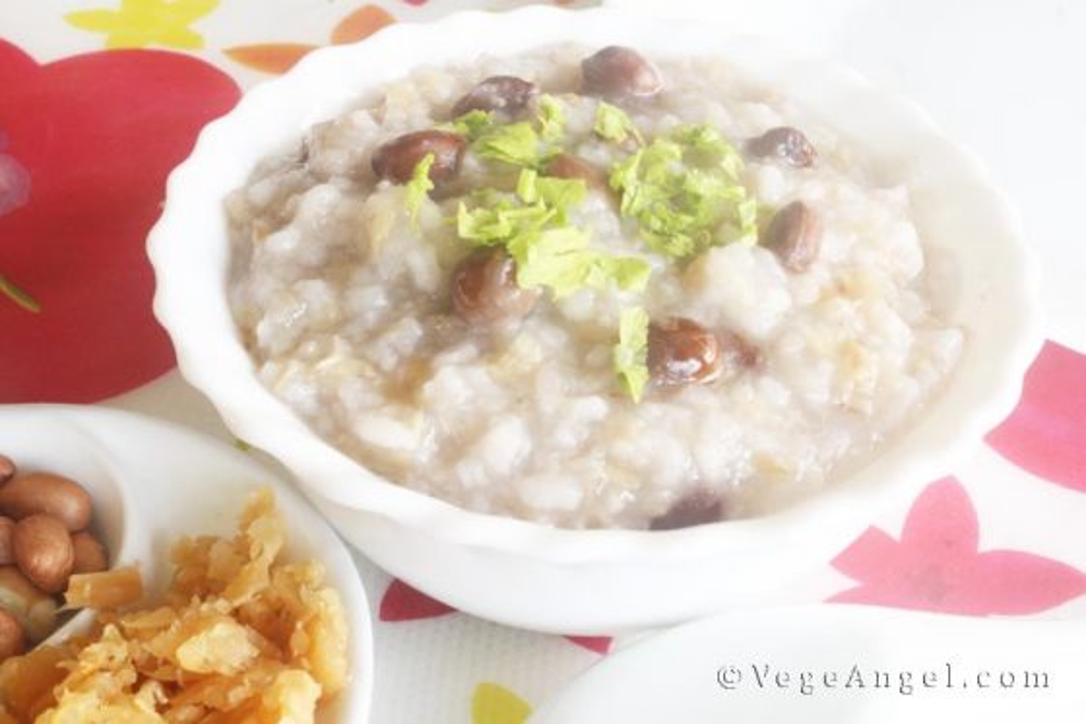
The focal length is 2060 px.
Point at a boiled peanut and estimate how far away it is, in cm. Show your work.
Pixel: (489, 290)
Opposite edges: (452, 274), (532, 307)
Size in pixels = sqrt((532 - 452)^2 + (307 - 274)^2) = 87 px
Physical size: about 1.3 cm
Depth = focal length * physical size / size in pixels = 2060 * 1.3 / 87 = 30.8 cm
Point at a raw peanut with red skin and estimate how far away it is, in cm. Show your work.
Pixel: (415, 152)
Opposite edges: (373, 164), (466, 146)
Size in pixels = sqrt((466 - 373)^2 + (164 - 146)^2) = 95 px
Physical size: about 1.5 cm
Depth = focal length * physical size / size in pixels = 2060 * 1.5 / 95 = 32.5 cm
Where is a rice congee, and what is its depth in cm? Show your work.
Pixel: (588, 292)
Opposite edges: (233, 251), (960, 332)
Size in pixels = sqrt((960 - 233)^2 + (332 - 251)^2) = 731 px
Physical size: about 11.5 cm
Depth = focal length * physical size / size in pixels = 2060 * 11.5 / 731 = 32.4 cm
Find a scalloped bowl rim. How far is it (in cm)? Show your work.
Pixel: (445, 519)
Opposite edges: (150, 239), (1026, 363)
Size in pixels = sqrt((1026 - 150)^2 + (363 - 239)^2) = 885 px
Physical size: about 13.8 cm
Depth = focal length * physical size / size in pixels = 2060 * 13.8 / 885 = 32.1 cm
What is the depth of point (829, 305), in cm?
32.4
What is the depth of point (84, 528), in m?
0.341
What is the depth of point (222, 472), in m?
0.341
